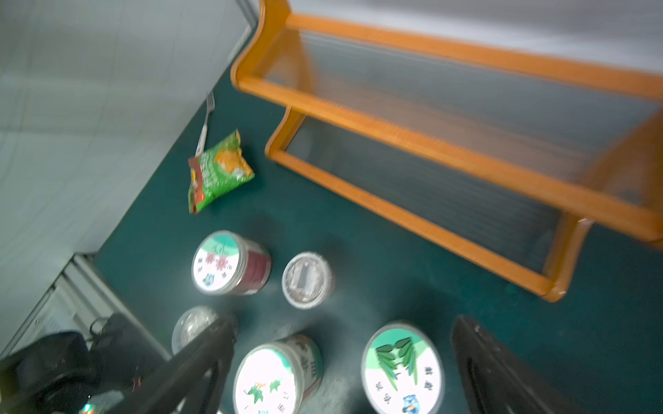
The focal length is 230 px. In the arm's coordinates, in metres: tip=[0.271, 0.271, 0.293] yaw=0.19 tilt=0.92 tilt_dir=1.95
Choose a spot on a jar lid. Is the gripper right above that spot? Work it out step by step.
Jar lid: at (401, 365)
Where the gripper would land: (385, 322)
Gap right in the image ~ 0.019 m
Gap up in the image ~ -0.036 m
Image right, in the arm's axes = (cos(yaw), sin(yaw)) = (cos(0.19), sin(0.19)) = (0.982, 0.189)
Image up, in the arm's axes = (-sin(yaw), cos(yaw)) = (-0.189, 0.982)
Move = gap right * image right + gap up * image up = 0.019 * (0.982, 0.189) + (-0.036) * (-0.189, 0.982) = (0.025, -0.032) m
New position = tip + move = (0.271, 0.271) + (0.025, -0.032) = (0.296, 0.239) m
Length of the move = sqrt(0.025**2 + (-0.032)**2) = 0.041 m
Lined up (within 0.02 m)? 0.041 >= 0.02, so no
